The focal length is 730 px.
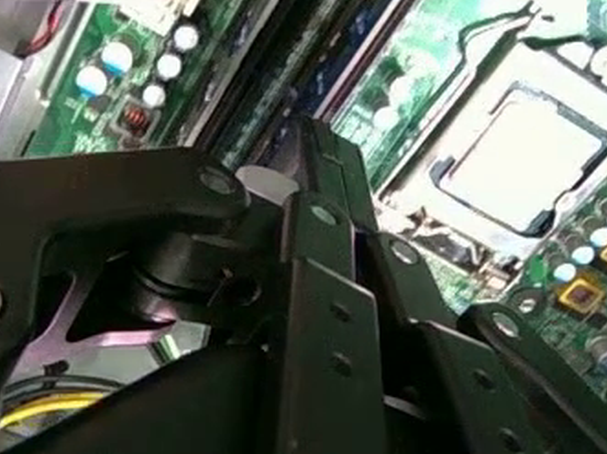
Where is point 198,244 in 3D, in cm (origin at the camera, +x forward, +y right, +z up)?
(11.0, -1.6, -0.3)

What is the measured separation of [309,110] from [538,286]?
0.10 m

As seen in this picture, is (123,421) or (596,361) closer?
(123,421)

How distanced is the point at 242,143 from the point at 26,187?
0.353ft

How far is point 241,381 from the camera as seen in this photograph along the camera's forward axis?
85 mm

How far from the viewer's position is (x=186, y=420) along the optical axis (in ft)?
0.25

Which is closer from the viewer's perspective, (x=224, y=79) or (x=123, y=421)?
(x=123, y=421)

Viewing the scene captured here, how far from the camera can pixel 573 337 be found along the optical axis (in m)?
0.24

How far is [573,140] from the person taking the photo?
0.20 metres

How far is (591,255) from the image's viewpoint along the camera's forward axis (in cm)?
21.6

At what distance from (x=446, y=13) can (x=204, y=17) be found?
6.1cm

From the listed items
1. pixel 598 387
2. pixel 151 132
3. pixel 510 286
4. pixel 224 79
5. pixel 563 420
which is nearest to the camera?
pixel 563 420

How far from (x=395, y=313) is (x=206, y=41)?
9.5 centimetres

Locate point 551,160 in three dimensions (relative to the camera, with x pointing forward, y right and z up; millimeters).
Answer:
(201, 67, 18)

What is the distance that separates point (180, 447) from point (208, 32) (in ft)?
0.41

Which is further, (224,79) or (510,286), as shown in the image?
(510,286)

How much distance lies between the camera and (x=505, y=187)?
0.20 m

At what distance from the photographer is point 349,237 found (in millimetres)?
126

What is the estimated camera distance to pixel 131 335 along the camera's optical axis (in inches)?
4.35

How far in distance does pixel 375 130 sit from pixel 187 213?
0.321ft

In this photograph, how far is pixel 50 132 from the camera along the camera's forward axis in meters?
0.20

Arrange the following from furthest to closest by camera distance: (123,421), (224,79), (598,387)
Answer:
(598,387), (224,79), (123,421)

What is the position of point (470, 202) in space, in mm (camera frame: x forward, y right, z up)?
(208, 47, 7)
